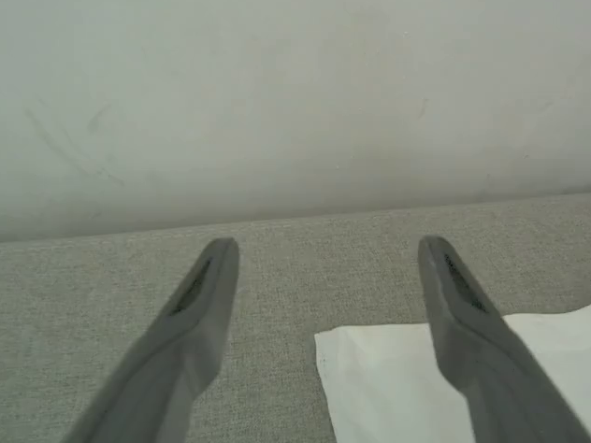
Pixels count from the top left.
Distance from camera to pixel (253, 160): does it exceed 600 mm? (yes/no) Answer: No.
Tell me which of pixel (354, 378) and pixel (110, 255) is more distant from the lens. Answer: Pixel (110, 255).
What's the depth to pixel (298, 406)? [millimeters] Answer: Approximately 221 mm.
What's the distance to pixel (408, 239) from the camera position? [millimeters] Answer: Approximately 286 mm.
